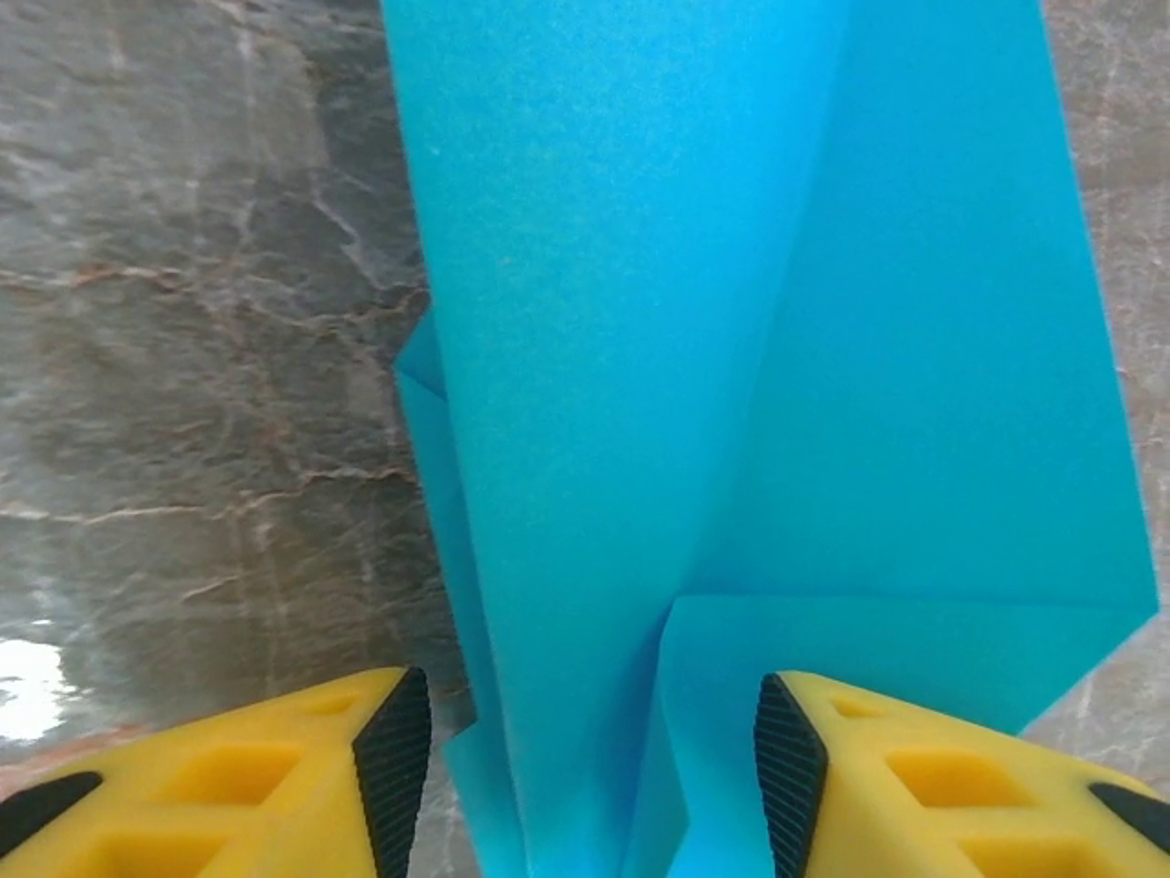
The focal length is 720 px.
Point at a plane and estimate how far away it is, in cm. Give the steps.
Location: (768, 366)
Edge pixels: (416, 459), (1116, 369)
Apparent size = √((1116 − 416)² + (459 − 369)²) = 706 px
True size ≈ 10.0 cm
Depth = focal length × true size / apparent size = 720 × 10.0 / 706 = 10.2 cm
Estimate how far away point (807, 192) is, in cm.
10.0
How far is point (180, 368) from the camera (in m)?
0.080
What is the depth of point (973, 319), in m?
0.103
